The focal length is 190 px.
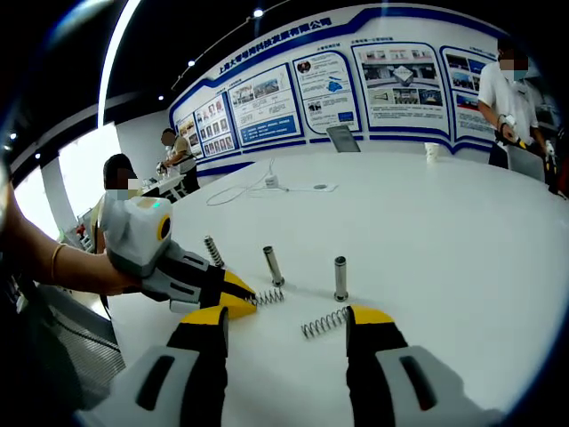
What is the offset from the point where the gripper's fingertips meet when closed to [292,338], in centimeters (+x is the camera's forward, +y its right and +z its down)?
(3.7, 0.1, 5.8)

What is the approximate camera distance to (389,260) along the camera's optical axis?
0.746 feet

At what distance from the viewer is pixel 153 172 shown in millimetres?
3625

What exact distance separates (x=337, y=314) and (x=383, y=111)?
2.146 meters

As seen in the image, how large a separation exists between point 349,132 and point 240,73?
6.849 ft

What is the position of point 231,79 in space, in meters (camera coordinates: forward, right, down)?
(2.280, -0.903, -2.260)

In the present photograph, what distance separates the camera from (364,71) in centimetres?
141.8

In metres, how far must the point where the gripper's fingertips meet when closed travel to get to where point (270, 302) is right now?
0.096

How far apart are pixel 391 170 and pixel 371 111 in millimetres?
1578

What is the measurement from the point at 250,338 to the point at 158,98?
4873 mm

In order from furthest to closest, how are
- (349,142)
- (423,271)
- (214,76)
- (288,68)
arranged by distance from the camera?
1. (214,76)
2. (288,68)
3. (349,142)
4. (423,271)

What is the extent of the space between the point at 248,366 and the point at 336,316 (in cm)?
10.4

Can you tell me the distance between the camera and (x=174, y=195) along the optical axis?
2.010 metres

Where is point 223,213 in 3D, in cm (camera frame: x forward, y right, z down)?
(51.6, -18.5, -2.0)

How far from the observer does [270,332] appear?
0.173 meters

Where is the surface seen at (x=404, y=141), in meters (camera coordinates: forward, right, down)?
(1.629, 1.288, -0.860)

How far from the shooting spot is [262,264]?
0.919ft

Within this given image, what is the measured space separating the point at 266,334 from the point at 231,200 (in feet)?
1.629

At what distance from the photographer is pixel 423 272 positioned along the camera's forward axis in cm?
18.9

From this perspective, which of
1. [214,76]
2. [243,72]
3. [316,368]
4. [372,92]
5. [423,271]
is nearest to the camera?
[316,368]

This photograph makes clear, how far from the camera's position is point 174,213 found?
0.629 metres

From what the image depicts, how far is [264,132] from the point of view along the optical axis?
100.53 inches

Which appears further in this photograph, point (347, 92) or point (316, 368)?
point (347, 92)

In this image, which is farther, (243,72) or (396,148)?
(243,72)

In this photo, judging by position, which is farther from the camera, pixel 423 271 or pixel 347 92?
pixel 347 92

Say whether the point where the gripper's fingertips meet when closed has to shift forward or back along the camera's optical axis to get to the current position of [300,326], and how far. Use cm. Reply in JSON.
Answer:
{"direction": "forward", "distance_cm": 4.7}

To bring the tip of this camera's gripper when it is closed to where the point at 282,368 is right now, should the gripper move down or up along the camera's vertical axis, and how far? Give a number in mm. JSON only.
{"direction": "down", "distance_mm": 75}
